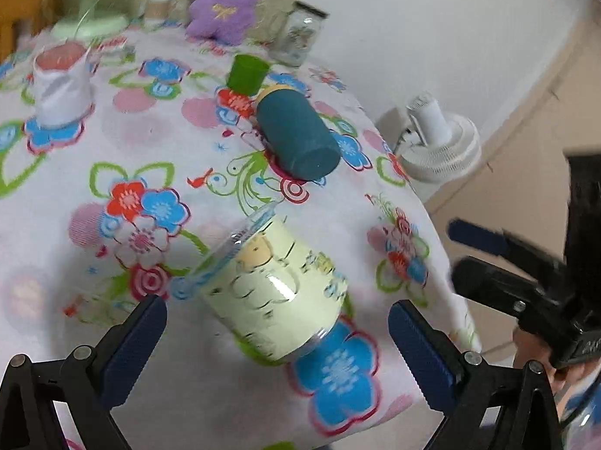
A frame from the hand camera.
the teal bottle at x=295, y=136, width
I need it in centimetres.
6.3 cm
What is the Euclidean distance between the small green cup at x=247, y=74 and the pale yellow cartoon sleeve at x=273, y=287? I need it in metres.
0.301 m
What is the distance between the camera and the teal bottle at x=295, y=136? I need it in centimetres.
24.4 cm
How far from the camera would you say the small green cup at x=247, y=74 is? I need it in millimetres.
318 mm
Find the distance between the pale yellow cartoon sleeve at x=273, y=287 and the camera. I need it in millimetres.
123 mm
